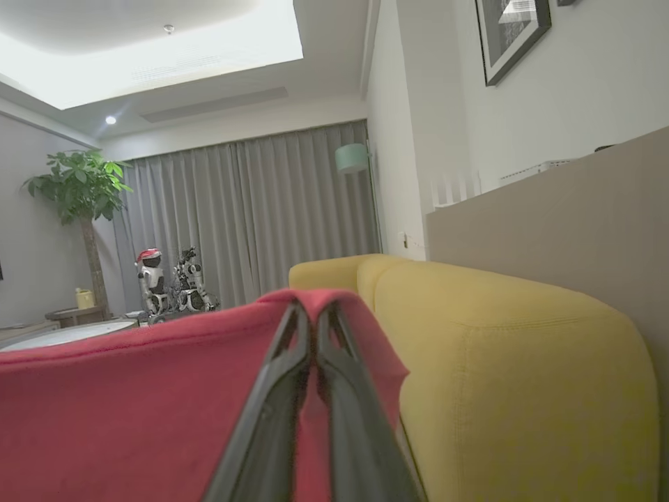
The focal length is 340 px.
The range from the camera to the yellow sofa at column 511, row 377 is 0.47 meters.
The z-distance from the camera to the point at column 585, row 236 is 0.66 meters.
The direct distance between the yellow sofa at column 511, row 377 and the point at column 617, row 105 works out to 0.82 meters.
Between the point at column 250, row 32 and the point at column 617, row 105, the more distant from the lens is the point at column 250, row 32.
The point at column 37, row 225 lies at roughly 2.80 meters from the camera.
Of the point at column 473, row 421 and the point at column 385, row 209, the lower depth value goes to the point at column 473, row 421.
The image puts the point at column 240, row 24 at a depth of 2.71 meters.
